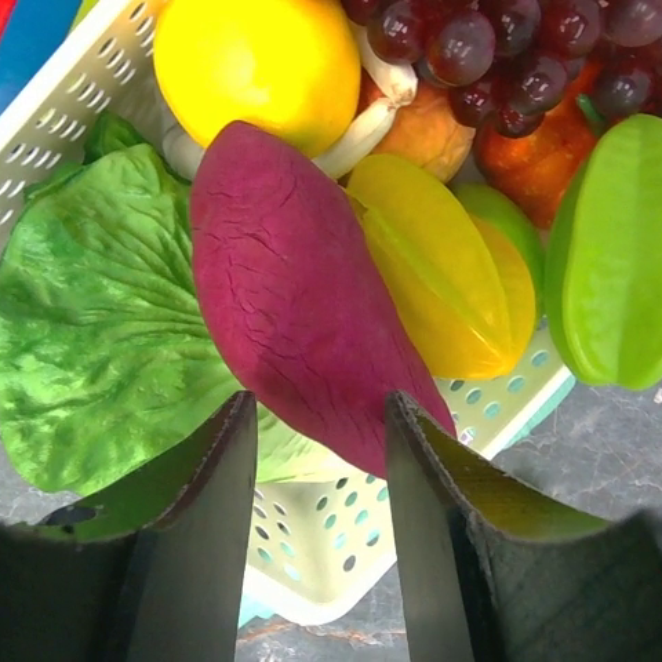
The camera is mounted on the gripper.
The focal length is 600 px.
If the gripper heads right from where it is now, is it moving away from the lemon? Yes
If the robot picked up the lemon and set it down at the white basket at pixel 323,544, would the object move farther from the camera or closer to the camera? farther
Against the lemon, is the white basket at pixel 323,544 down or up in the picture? down
